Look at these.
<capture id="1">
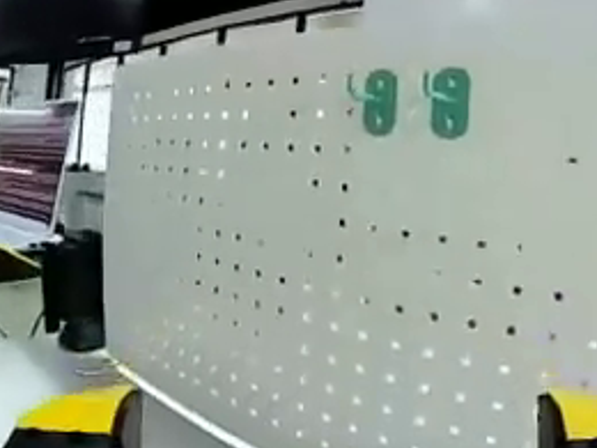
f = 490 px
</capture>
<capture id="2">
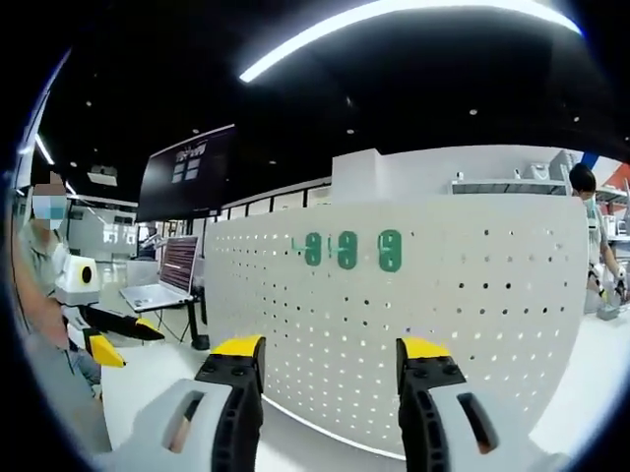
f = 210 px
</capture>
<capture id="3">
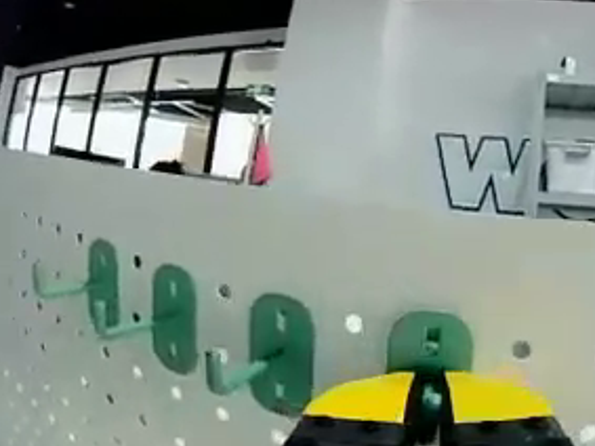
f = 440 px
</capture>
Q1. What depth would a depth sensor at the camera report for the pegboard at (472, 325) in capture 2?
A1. 158 mm from the camera.

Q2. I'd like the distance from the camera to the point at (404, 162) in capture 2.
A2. The depth is 2643 mm.

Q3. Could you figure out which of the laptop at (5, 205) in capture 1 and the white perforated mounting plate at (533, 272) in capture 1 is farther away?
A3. The laptop is further away.

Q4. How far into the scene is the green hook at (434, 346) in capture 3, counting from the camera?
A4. Around 122 mm.

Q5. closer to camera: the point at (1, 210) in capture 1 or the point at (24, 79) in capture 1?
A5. The point at (1, 210) in capture 1 is the nearer one.

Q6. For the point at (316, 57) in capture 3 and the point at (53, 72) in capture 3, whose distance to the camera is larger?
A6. The point at (53, 72) in capture 3 is farther.

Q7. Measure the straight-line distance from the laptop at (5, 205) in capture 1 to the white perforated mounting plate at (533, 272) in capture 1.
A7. 905 mm

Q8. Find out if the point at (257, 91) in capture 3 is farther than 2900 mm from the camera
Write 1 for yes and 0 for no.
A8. 1

